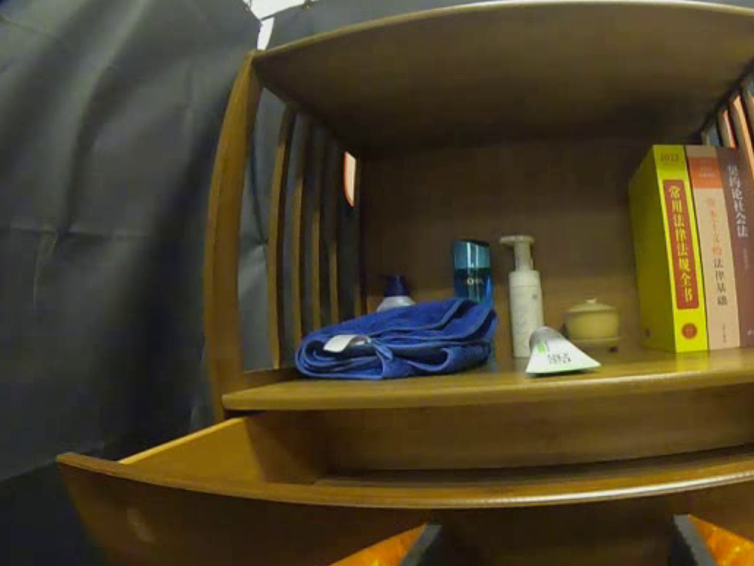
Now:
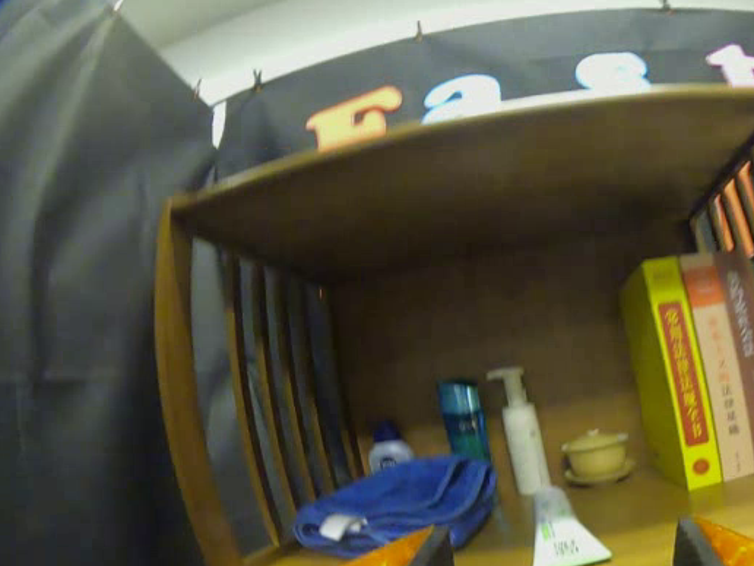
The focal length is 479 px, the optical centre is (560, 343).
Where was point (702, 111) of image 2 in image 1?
[714, 23]
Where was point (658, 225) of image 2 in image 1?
[671, 134]
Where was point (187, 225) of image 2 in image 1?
[262, 70]
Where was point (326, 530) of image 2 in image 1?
[330, 345]
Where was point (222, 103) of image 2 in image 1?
[271, 17]
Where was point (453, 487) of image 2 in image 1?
[457, 319]
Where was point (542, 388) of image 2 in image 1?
[549, 261]
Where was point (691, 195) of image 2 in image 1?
[703, 106]
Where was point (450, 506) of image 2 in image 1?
[453, 330]
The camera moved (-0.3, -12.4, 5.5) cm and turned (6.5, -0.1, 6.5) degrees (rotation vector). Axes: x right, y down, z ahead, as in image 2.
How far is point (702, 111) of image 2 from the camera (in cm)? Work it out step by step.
In image 1: (714, 23)
Lens distortion: too large to triangulate
Estimated depth ~ 36.2 cm
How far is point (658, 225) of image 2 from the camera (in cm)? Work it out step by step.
In image 1: (671, 134)
Lens distortion: too large to triangulate
Estimated depth ~ 66.5 cm
